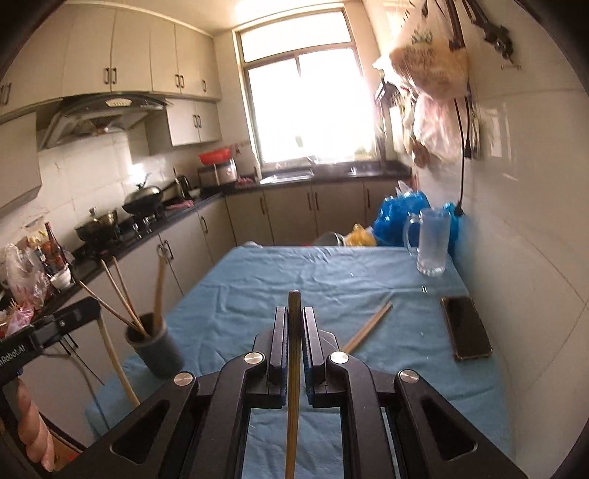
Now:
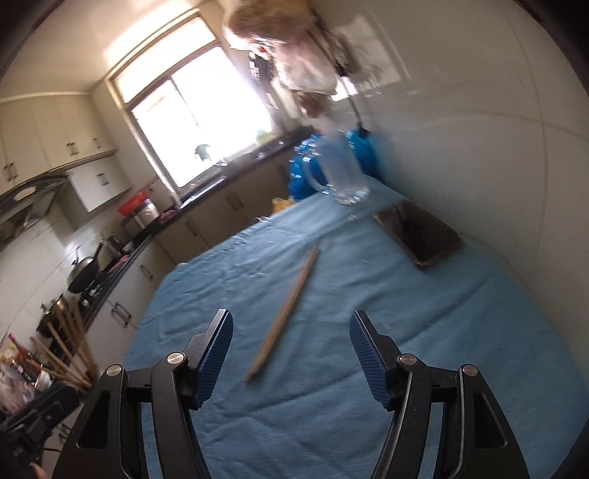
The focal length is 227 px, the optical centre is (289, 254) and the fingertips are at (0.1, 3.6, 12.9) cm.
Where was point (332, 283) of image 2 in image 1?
[393, 339]
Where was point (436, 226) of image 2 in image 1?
[480, 332]
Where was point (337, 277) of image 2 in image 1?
[398, 336]
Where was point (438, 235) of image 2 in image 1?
[478, 341]
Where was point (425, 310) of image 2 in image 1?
[445, 391]
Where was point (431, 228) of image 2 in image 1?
[476, 332]
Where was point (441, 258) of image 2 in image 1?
[472, 359]
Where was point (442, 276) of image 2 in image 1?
[466, 371]
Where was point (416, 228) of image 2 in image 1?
[466, 328]
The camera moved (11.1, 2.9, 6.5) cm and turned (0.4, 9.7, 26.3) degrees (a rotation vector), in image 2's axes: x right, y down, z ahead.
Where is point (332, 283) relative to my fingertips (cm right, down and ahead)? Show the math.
In image 1: (393, 339)
Lens distortion: too large to triangulate
Estimated depth ≈ 31.3 cm
Right of the camera = (x − centre x) × depth / focal length = (332 − 289) × 31.3 / 227 = 5.9 cm
Down from the camera = (y − centre y) × depth / focal length = (283 − 254) × 31.3 / 227 = 4.0 cm
From the fingertips = (right, down, depth) − fingertips = (5.9, 4.0, 31.3) − (0.1, 3.6, 12.9) = (5.8, 0.4, 18.4) cm
If I closed now, would that point be between the fingertips? no
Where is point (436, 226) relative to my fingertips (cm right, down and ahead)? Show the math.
In image 1: (480, 332)
Lens distortion: large, but it mostly cancels out here
Without the rotation = (480, 332) rotated by (-0.4, -9.7, -26.3) degrees = (436, 250)
Disparity in y = 250 − 226 = 24 px
Pixels from centre = 250 − 254 = -4 px
Depth = (focal length × move down − pixels from centre × move ahead) / disparity = (227 × 2.9 − (-4) × 6.5) / 24 = (658.3 − (-26)) / 24 = 684.3 / 24 = 28.5 cm
Right of the camera ≈ 21.8 cm
Down from the camera ≈ -4.2 cm
From the fingertips = (right, down, depth) − fingertips = (21.8, -4.2, 28.5) − (0.1, 3.6, 12.9) = (21.7, -7.8, 15.6) cm
If I closed now, would that point be between the fingertips? no
